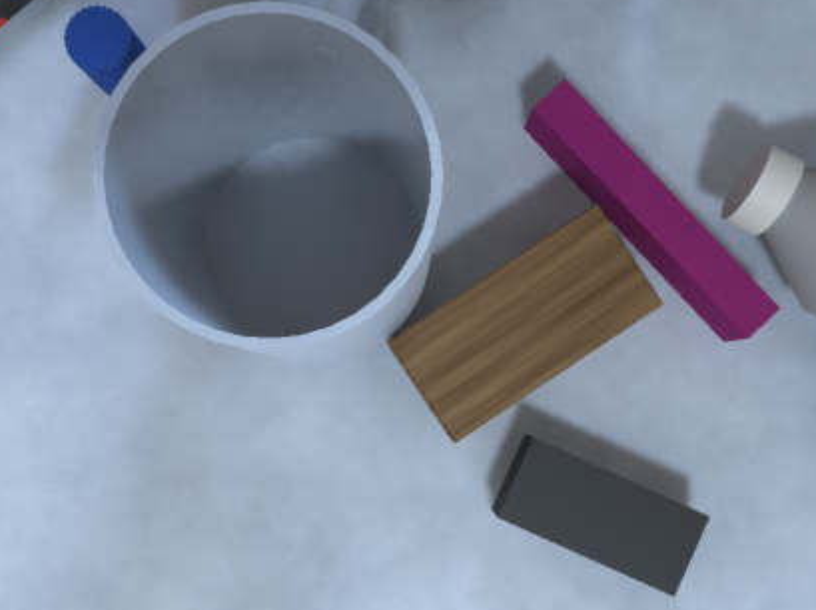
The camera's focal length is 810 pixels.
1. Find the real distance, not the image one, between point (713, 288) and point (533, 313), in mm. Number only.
71
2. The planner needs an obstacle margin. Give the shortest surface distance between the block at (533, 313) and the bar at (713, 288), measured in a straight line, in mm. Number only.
11
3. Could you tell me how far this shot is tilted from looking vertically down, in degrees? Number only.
6
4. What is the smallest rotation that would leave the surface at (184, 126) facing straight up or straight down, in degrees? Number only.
90
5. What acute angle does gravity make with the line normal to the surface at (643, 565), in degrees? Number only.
0
